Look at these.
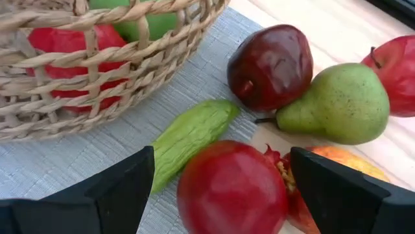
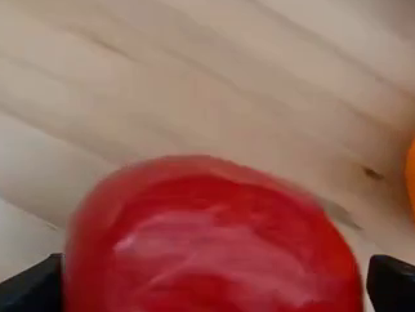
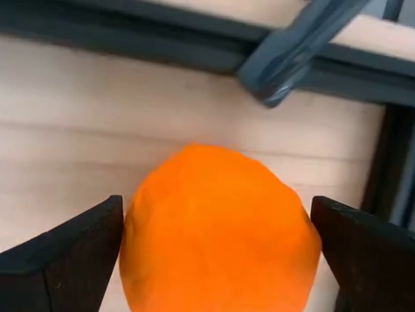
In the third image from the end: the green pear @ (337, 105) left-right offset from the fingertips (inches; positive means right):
+3.9
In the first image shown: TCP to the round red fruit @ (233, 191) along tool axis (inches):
0.6
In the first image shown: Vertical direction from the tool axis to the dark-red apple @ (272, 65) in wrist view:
up
